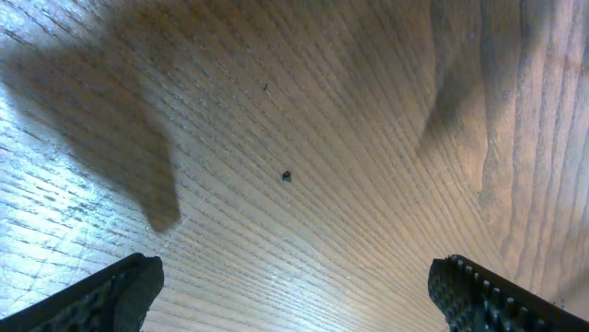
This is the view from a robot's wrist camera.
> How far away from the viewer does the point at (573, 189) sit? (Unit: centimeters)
20.5 cm
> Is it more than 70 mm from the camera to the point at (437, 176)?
yes
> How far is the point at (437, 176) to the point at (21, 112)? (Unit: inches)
6.0 in
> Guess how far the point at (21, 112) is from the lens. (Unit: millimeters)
70 mm
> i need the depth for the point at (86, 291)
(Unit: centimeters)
6.8 cm
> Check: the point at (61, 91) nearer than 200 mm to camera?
yes
